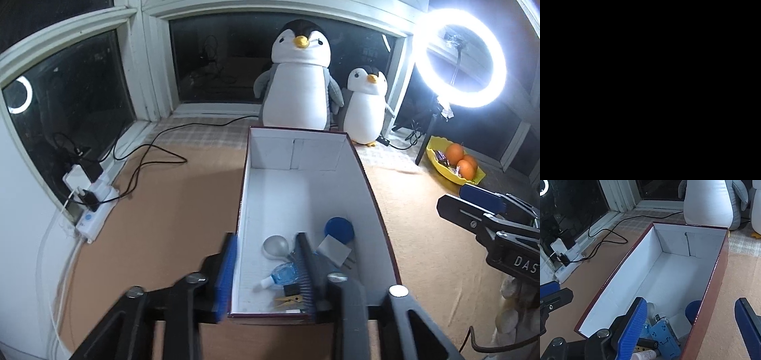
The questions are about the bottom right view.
the white tube seen at (643, 357) further than 100 millimetres from cam
=> Yes.
Say the depth of the black cylinder seen at (647, 344). Answer in mm. Number only.
=> 289
How distant is the box seen at (711, 282) from the black cylinder seen at (647, 344), in mm? Number only.
=> 160
Which of the spot at (625, 227) and the spot at (740, 319) is the camera farther from?
=> spot at (625, 227)
the depth at the box seen at (711, 282), in mm? Number only.
=> 247
